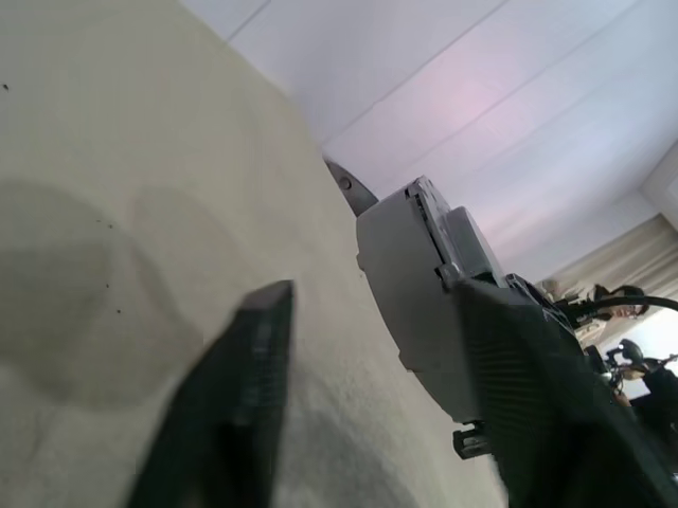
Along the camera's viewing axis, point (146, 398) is 0.171 meters out.
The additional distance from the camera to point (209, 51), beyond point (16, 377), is 0.377 meters.
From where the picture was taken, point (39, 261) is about 0.164 meters away.
